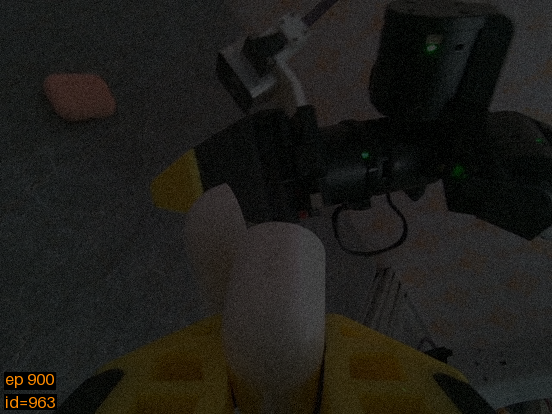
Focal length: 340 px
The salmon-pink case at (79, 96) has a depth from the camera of 32 centimeters.
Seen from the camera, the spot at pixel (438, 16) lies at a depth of 18 centimeters.
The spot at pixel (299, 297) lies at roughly 6 centimeters from the camera.
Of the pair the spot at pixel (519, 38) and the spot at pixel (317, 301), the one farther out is the spot at pixel (519, 38).
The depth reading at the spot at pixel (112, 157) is 34 centimeters.
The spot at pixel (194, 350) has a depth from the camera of 7 centimeters.
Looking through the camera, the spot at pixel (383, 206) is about 73 centimeters away.
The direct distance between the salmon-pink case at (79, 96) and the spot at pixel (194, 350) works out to 33 centimeters.
